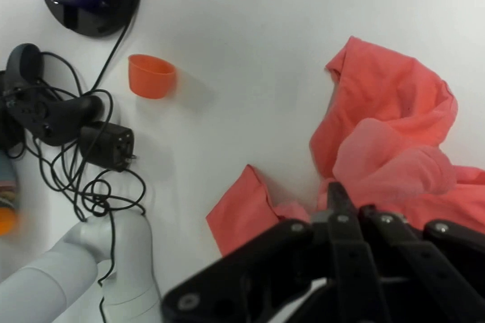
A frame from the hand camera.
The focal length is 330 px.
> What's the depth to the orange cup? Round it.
16 inches
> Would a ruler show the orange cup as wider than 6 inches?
no
